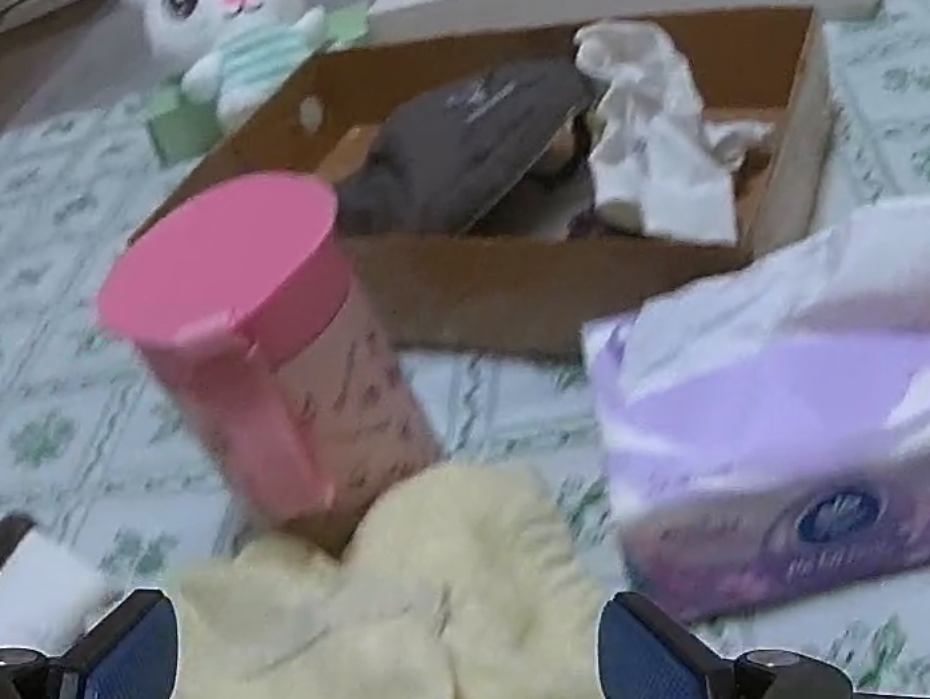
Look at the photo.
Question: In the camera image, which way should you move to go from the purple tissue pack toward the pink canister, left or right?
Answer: Left.

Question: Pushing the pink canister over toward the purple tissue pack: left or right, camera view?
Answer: Right.

